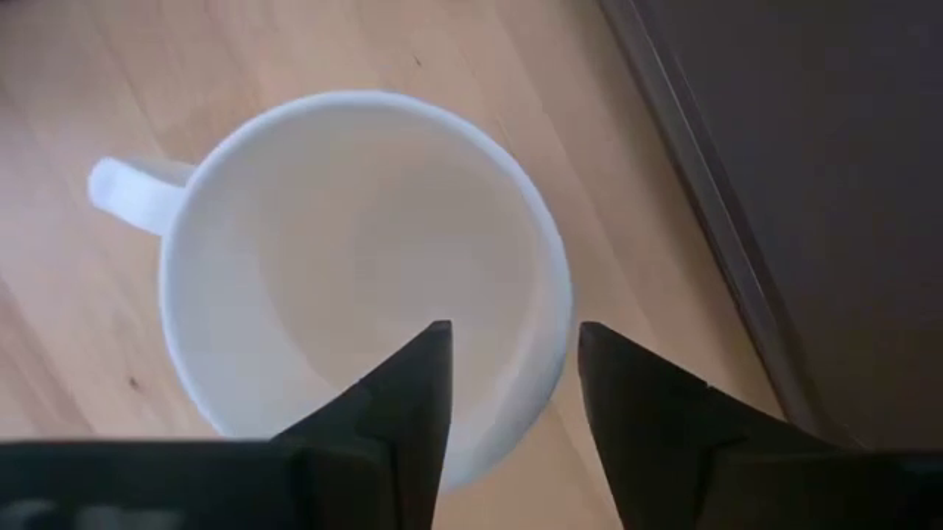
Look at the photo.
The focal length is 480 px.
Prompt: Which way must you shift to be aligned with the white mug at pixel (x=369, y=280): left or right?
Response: left

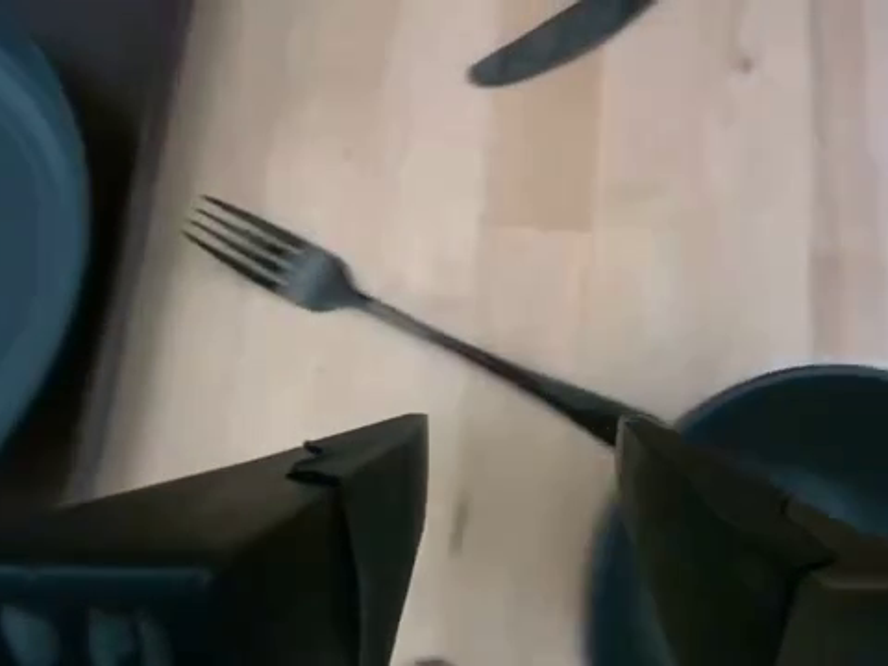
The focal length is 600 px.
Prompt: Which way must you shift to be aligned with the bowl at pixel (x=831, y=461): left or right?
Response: right

